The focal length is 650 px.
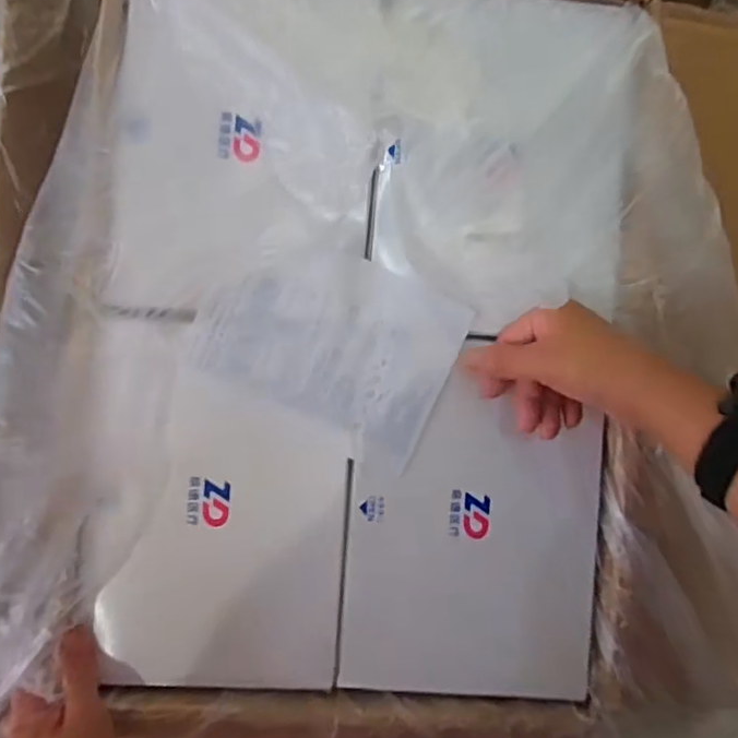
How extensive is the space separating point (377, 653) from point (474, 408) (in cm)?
19.4

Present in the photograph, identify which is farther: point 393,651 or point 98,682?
point 393,651

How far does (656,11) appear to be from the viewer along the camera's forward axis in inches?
19.81

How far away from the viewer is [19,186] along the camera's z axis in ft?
1.42

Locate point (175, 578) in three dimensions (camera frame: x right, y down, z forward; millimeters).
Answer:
(-141, 149, 480)

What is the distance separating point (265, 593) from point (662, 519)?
0.30 meters

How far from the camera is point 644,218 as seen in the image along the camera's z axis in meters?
0.49

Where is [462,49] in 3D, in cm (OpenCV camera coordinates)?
(6.9, -23.8, 47.1)

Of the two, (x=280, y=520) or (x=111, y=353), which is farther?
(x=280, y=520)

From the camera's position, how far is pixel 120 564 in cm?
46.3

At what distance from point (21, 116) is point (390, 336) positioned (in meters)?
0.31

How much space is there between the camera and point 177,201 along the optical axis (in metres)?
0.45

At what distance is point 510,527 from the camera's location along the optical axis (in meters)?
0.53

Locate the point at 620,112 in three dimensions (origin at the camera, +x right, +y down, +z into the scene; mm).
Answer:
(184, -191, 488)

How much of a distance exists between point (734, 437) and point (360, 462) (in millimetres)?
235

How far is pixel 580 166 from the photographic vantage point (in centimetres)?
48.3

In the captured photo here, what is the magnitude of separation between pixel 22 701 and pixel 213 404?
0.750 feet

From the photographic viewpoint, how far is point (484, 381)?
498 millimetres

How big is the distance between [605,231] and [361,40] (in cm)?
22.9

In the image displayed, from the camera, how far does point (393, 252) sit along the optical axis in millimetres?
489

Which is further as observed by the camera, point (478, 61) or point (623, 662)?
point (623, 662)
